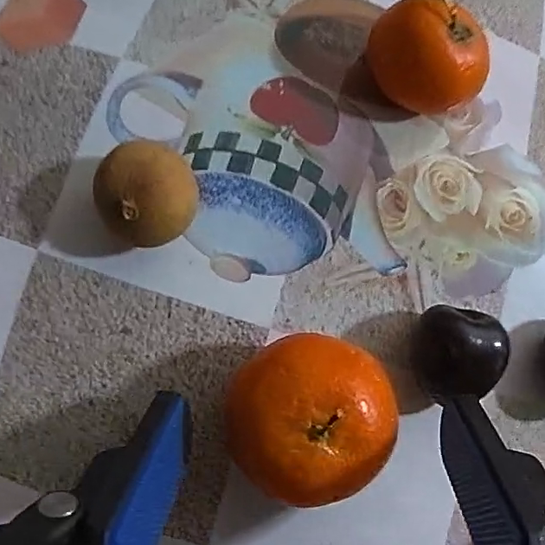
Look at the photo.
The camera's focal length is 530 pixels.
Q1. Suppose I rotate this shot 90° counterclockwise to make it portrait. Will the orange located at [309, 407] sit lower or higher in the frame than the brown fruit located at [145, 185]?
A1. Higher.

Q2. Which way should the brown fruit located at [145, 185] slide to get closer to the centre of the photo, right or left?
A2. Right.

Q3. A caption banner slides in from one edge of the photo. From which edge, bottom or top, must it come to cover the brown fruit located at [145, 185] before the orange located at [309, 407]?
A3. Top.

Q4. If the picture were flipped upside down, would the orange located at [309, 407] be above the brown fruit located at [145, 185]?
A4. Yes.

